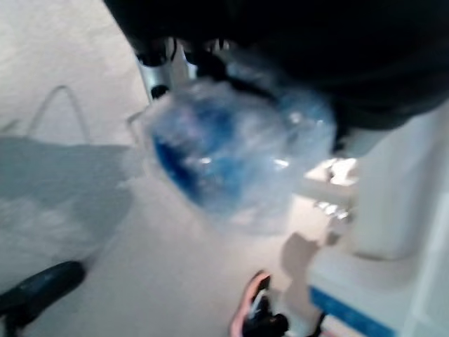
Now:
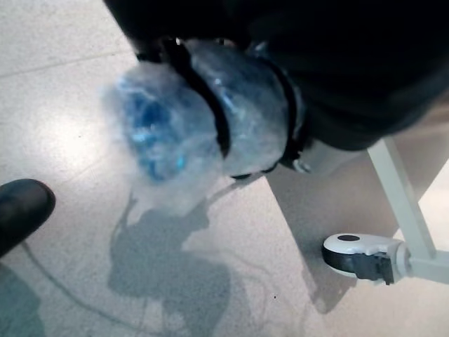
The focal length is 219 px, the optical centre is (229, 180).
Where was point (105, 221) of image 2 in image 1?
[15, 126]
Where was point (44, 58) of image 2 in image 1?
out of view
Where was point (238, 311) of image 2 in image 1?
[143, 208]
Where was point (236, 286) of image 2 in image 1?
[141, 191]
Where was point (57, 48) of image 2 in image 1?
out of view
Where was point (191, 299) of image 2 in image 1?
[103, 197]
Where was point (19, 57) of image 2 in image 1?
out of view
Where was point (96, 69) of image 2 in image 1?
out of view
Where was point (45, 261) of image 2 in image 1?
out of view
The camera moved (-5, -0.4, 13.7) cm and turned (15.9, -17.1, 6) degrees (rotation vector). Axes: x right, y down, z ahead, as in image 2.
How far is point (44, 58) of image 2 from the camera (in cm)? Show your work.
In image 1: out of view, so can't triangulate
Depth by eye ≈ 35.2 cm
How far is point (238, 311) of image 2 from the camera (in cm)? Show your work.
In image 1: (143, 208)
Lens distortion: small
Without the rotation = (143, 208) rotated by (-15.9, 17.1, -6) degrees = (215, 276)
Disparity in y = 276 - 311 = -35 px
Pixels from centre = 276 - 180 = 96 px
Depth = (focal length * move down - pixels from centre * move ahead) / disparity = (219 * (-0.4) - 96 * 13.7) / (-35) = (-87.6 - 1315.2) / (-35) = -1402.8 / (-35) = 40.1 cm
